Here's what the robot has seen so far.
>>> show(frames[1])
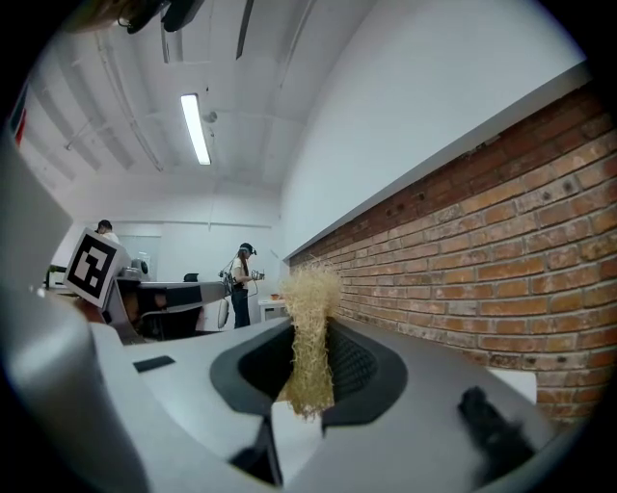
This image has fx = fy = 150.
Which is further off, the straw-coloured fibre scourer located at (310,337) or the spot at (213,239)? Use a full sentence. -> Out of the straw-coloured fibre scourer located at (310,337) and the spot at (213,239), the one further from the camera is the spot at (213,239).
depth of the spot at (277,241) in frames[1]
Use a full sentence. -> The spot at (277,241) in frames[1] has a depth from the camera of 2.99 m.
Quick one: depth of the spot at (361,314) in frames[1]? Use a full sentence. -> Relative to the camera, the spot at (361,314) in frames[1] sits at a depth of 0.87 m.
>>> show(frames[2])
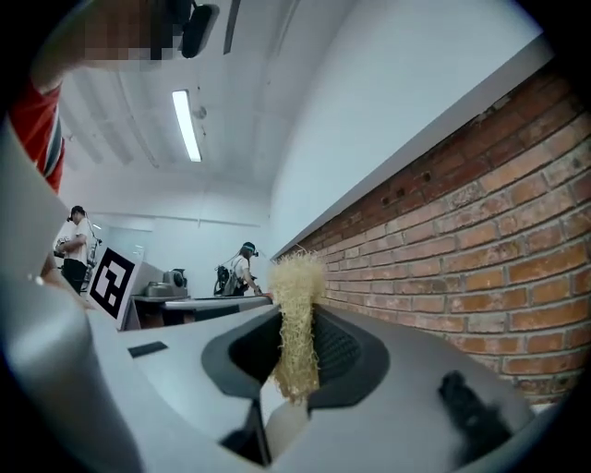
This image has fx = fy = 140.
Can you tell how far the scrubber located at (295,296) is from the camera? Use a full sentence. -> Measured from the camera, the scrubber located at (295,296) is 0.10 m away.
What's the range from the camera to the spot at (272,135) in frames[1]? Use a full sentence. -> Looking through the camera, the spot at (272,135) in frames[1] is about 1.89 m away.
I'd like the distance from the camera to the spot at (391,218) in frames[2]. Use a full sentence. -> The distance from the camera to the spot at (391,218) in frames[2] is 0.50 m.
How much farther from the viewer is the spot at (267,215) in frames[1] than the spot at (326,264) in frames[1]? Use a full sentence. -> The additional distance from the camera to the spot at (267,215) in frames[1], beyond the spot at (326,264) in frames[1], is 1.65 m.
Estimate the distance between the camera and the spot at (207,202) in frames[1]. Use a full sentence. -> Looking through the camera, the spot at (207,202) in frames[1] is about 2.57 m away.
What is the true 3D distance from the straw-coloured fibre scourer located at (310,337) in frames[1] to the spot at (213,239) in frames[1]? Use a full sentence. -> A straight line from the straw-coloured fibre scourer located at (310,337) in frames[1] to the spot at (213,239) in frames[1] would be 3.07 m long.
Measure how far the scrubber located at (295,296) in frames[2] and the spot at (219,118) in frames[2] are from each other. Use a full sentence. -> A string stretched from the scrubber located at (295,296) in frames[2] to the spot at (219,118) in frames[2] would measure 2.64 m.
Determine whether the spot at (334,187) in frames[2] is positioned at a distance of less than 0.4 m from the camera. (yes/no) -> No
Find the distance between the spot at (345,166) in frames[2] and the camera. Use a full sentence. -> The depth of the spot at (345,166) in frames[2] is 0.59 m.
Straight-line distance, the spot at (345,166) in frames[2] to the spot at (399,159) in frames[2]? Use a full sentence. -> The spot at (345,166) in frames[2] and the spot at (399,159) in frames[2] sit about 0.26 m from each other.
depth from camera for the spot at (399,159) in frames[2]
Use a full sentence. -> The spot at (399,159) in frames[2] is at a depth of 0.37 m.
